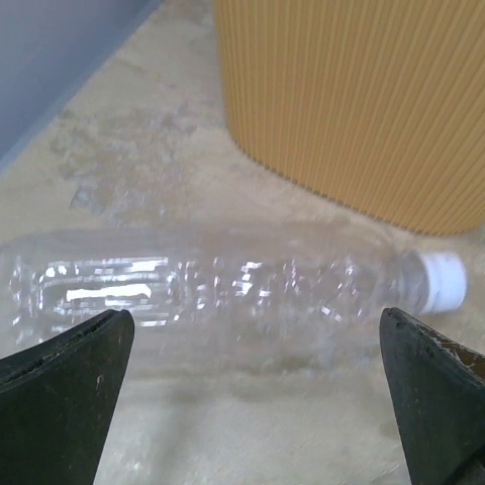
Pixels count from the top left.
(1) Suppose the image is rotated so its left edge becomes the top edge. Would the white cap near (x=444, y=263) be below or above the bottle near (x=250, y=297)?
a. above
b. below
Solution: b
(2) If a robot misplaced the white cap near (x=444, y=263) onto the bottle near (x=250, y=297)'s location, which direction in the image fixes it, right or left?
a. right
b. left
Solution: a
